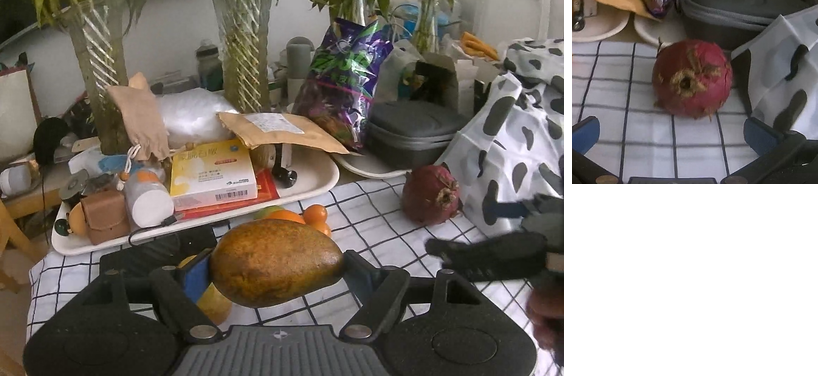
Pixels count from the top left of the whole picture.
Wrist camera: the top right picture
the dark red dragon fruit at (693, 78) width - 73 millimeters
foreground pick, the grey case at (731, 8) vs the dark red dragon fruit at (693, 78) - The dark red dragon fruit
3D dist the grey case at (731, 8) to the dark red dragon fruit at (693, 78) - 118 millimeters
